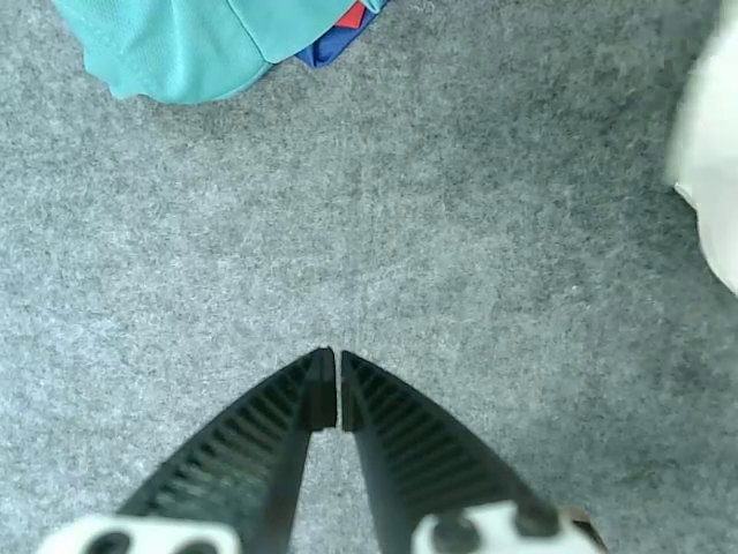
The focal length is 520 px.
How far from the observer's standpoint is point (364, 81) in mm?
204

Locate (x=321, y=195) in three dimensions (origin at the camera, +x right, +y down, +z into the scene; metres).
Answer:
(-0.015, -0.032, 0.215)

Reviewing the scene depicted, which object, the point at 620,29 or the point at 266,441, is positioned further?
the point at 620,29

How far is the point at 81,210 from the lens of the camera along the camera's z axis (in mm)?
219

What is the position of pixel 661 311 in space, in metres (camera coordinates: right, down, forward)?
(0.130, 0.016, 0.227)

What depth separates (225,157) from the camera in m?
0.214

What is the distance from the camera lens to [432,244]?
217 millimetres

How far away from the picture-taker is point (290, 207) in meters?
0.217

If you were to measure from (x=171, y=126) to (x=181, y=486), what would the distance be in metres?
0.162

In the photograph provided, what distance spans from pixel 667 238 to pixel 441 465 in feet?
0.572

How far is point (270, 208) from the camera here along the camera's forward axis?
0.218 meters

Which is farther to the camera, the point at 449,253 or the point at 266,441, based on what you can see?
the point at 449,253

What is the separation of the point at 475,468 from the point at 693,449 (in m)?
0.218

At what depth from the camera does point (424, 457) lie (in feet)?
0.307

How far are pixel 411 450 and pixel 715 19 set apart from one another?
19.5 cm

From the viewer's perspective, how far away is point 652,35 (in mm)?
190
